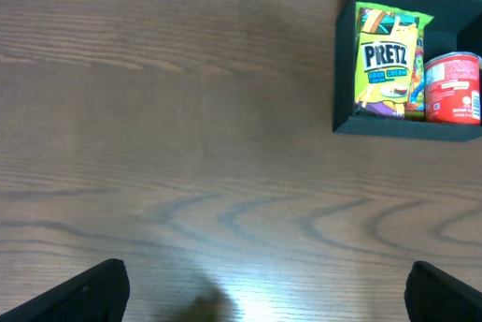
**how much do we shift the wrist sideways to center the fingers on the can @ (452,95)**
right by 24.9 centimeters

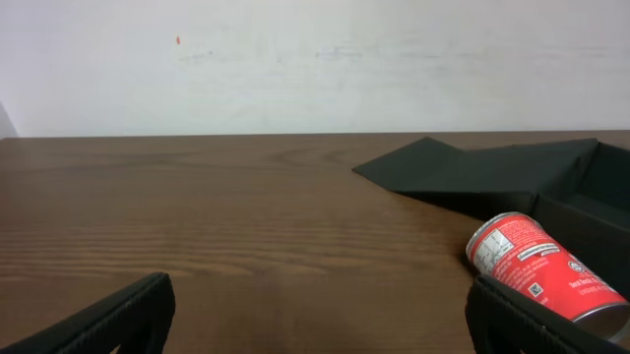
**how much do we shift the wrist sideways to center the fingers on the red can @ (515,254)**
right by 16.5 centimeters

